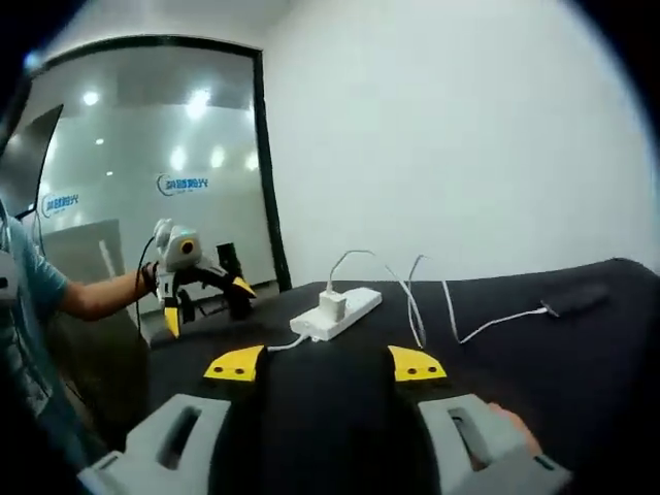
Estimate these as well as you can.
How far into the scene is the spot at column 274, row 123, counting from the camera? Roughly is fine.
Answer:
100 cm
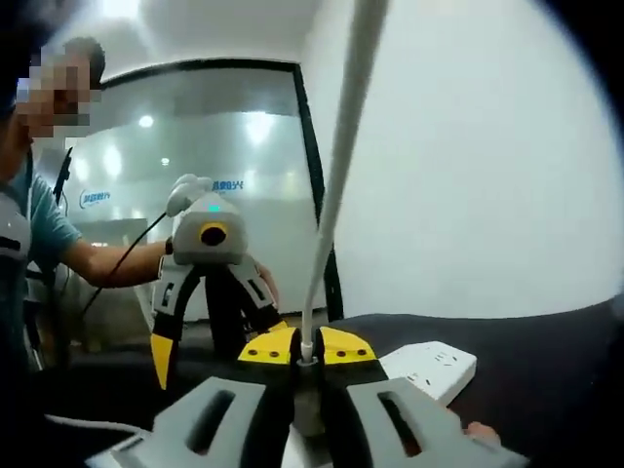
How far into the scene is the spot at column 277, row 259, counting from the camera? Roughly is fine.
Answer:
80 cm
